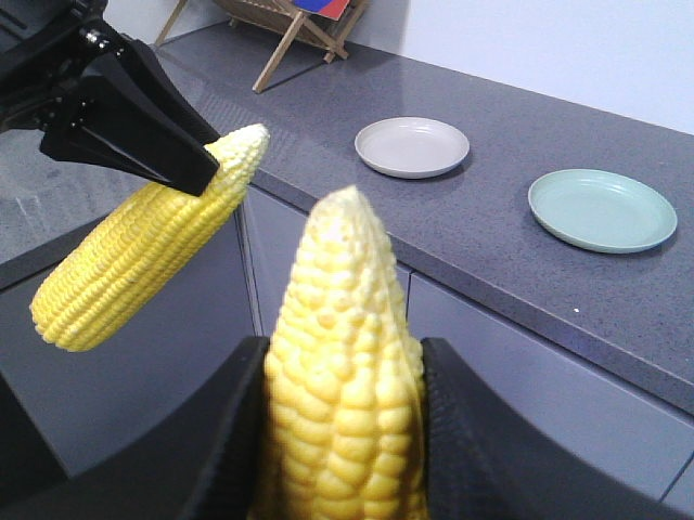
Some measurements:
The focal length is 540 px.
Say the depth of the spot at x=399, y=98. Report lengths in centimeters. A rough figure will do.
119 centimeters
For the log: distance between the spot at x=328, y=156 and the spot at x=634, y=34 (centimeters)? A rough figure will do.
62 centimeters
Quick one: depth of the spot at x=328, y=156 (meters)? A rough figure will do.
0.99 meters
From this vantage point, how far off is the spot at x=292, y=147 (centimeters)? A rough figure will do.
102 centimeters
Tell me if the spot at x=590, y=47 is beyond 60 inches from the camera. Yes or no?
no
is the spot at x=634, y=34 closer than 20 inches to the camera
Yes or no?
no
